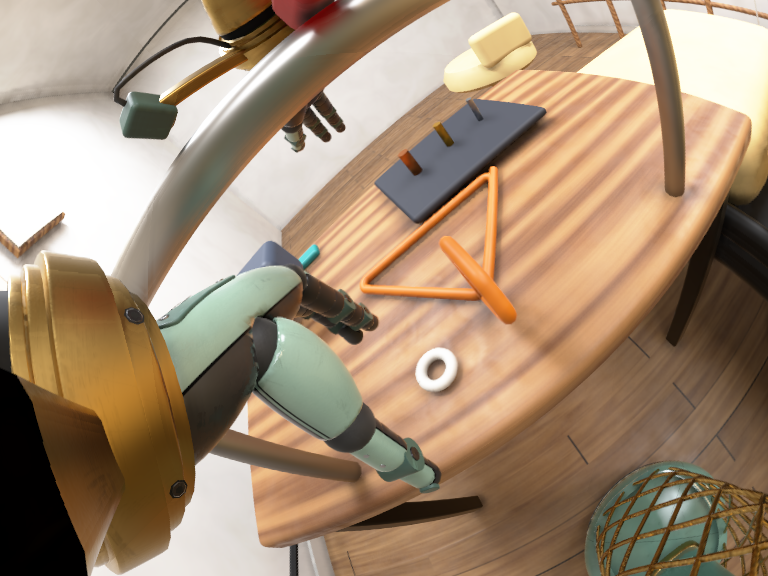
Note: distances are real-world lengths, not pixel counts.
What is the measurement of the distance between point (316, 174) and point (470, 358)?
3589mm

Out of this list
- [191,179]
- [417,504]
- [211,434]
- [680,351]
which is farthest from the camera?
[680,351]

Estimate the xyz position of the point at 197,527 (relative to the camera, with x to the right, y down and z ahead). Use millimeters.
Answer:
(-655, 842, 670)

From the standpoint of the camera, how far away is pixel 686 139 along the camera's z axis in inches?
8.16

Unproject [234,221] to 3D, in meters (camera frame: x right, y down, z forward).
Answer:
(-1.496, -0.666, 2.705)

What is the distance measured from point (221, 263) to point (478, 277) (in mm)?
2257

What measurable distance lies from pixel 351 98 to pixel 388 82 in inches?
19.56

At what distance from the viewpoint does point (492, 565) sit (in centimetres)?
62.2

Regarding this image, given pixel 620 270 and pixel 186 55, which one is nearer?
pixel 620 270

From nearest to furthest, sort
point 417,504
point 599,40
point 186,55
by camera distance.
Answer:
point 417,504, point 599,40, point 186,55

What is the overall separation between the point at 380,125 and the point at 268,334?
3.806 meters

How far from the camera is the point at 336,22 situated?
7.3cm

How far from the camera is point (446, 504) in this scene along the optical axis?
2.098 feet

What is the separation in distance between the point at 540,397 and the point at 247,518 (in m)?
1.242

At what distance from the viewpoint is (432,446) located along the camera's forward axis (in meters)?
0.258

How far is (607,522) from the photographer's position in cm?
35.5

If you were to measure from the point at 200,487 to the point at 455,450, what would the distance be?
1130mm

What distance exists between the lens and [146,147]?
2.014 meters

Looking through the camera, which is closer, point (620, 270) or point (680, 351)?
point (620, 270)

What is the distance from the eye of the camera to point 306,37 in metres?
0.074

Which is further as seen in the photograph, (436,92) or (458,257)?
(436,92)

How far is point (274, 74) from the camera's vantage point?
78 millimetres

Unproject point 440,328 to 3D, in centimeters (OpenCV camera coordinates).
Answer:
(6.3, 4.5, 33.1)
